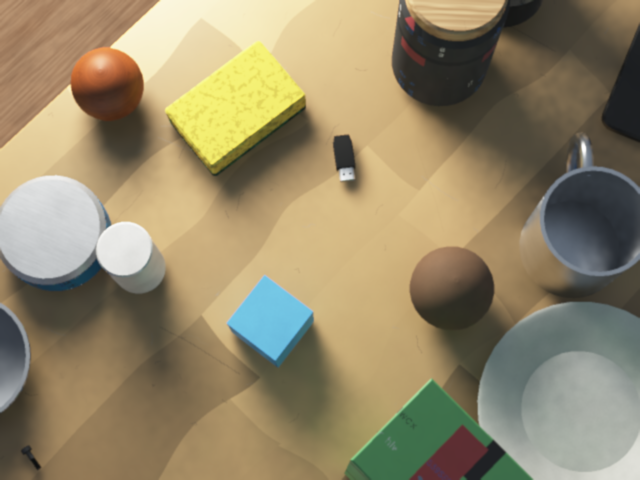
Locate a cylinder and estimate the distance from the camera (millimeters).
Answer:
(131, 257), 791 millimeters

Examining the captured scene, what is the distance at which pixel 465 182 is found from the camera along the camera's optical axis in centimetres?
87.1

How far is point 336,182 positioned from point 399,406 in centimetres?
18.2

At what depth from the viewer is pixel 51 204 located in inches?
32.81

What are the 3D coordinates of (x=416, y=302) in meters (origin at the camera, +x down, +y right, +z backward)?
(0.046, 0.071, -0.808)

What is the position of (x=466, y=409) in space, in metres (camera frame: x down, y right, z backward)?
(0.128, 0.110, -0.830)

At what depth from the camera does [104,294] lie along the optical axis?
853mm

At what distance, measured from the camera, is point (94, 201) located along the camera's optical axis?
2.739ft

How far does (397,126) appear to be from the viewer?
882 mm

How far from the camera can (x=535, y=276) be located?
2.754 ft

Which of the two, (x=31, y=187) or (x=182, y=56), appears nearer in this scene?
(x=31, y=187)

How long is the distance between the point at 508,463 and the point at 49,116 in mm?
507

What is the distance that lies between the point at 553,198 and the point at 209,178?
0.27 metres

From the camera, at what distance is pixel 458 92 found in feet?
2.80

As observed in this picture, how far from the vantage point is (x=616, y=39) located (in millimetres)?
897

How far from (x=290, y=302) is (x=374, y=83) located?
0.20m

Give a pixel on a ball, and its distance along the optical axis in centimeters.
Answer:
[107, 84], 83.5 centimeters

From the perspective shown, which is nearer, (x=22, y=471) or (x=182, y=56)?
(x=22, y=471)
